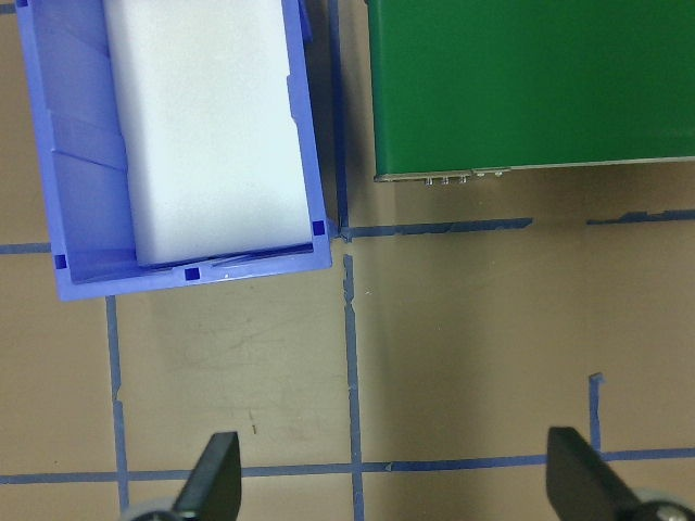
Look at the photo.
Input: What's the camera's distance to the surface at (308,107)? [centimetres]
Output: About 36.1 centimetres
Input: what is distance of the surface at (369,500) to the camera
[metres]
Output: About 0.515 metres
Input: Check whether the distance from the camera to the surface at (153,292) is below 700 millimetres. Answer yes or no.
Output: Yes
